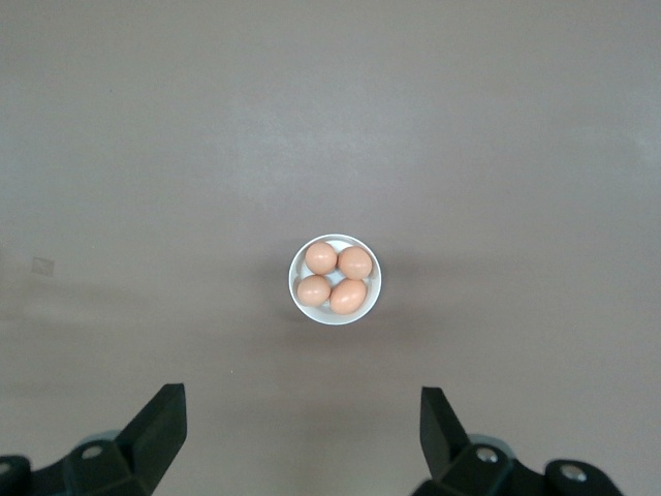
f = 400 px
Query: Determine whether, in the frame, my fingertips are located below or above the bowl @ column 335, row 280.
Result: In the frame, the fingertips are below the bowl @ column 335, row 280.
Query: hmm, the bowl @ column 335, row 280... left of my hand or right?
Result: The bowl @ column 335, row 280 lies to the gripper's right.
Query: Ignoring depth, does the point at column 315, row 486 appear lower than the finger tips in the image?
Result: Yes.
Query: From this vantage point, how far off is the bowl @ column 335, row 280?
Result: From the lens, the bowl @ column 335, row 280 is about 0.54 metres away.
